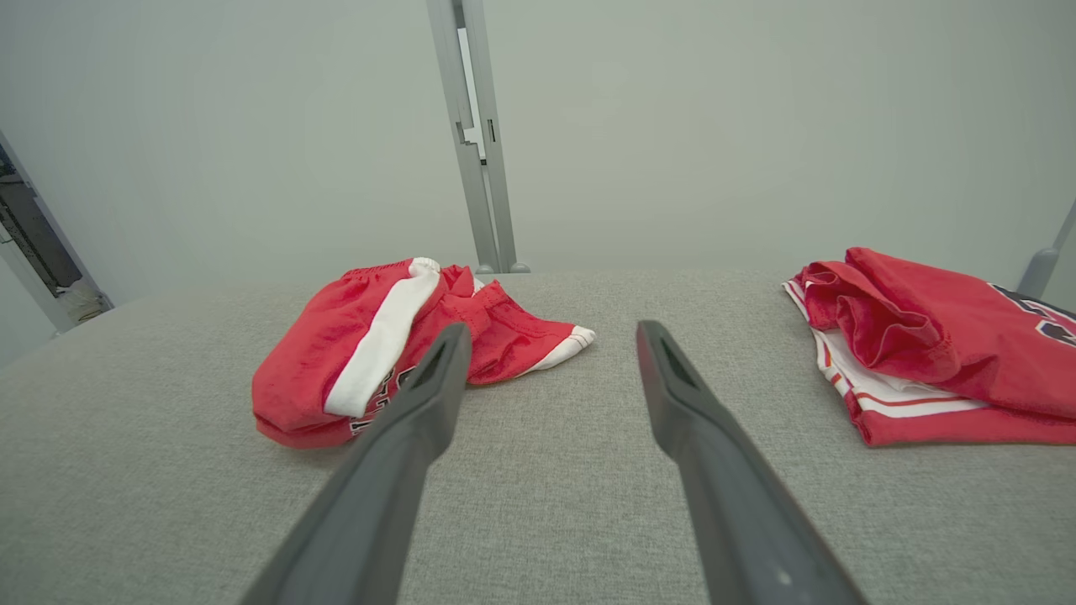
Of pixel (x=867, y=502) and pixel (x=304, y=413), pixel (x=304, y=413) is higher.
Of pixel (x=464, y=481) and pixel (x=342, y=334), pixel (x=342, y=334) is higher.
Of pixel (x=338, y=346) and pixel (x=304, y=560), pixel (x=304, y=560) is higher.
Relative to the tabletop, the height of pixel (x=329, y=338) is 0.075 meters.
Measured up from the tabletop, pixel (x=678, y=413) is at 0.141 meters.
